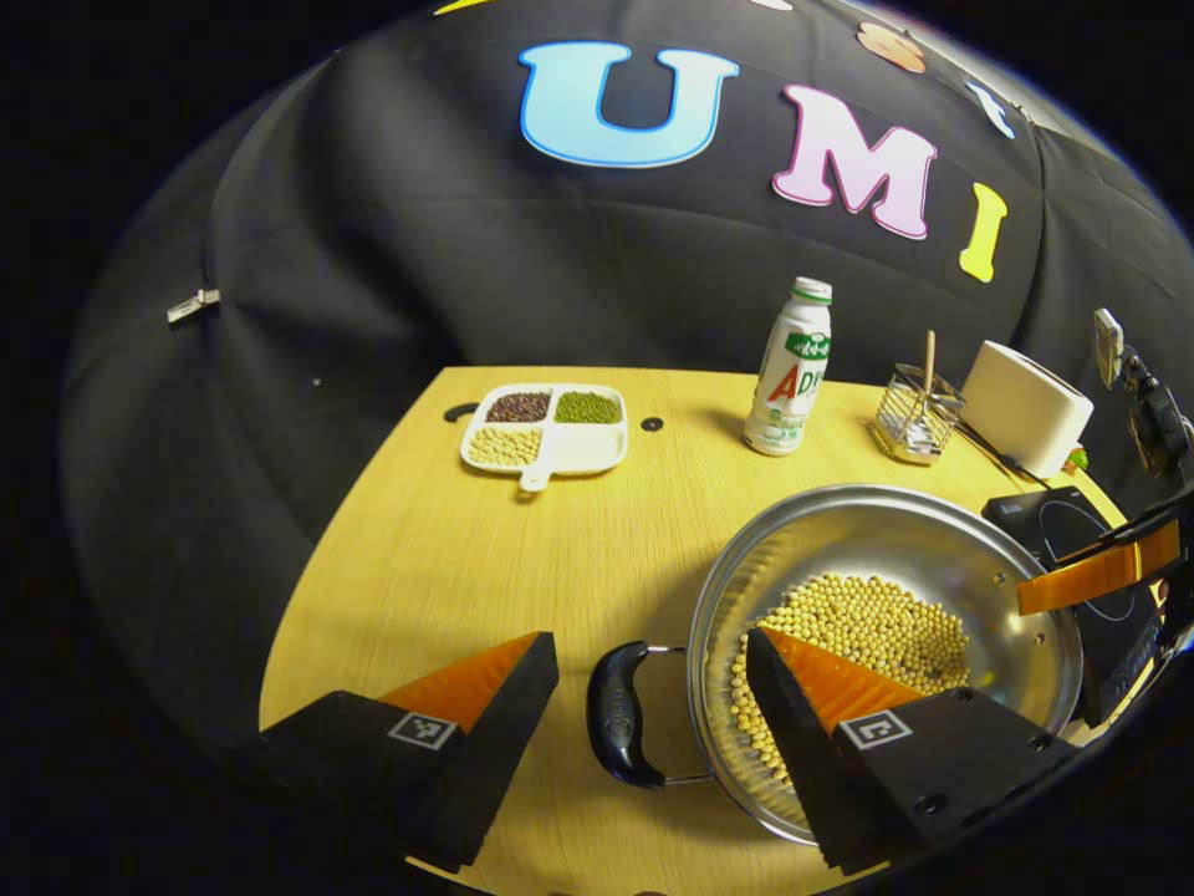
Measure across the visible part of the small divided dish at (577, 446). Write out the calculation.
Real span ~ 15.9 cm
Edge pixels: (463, 437), (627, 437)
Span in the image = 627 - 463 = 164 px
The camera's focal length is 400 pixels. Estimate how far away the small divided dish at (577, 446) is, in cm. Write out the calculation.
Distance = focal length * real span / span in the image = 400 * 15.9 / 164 = 38.8 cm
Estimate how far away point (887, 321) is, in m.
0.65
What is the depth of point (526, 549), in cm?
27.0
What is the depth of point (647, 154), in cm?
39.9
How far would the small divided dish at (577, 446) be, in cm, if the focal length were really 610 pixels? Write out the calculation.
Distance = focal length * real span / span in the image = 610 * 15.9 / 164 = 59.1 cm
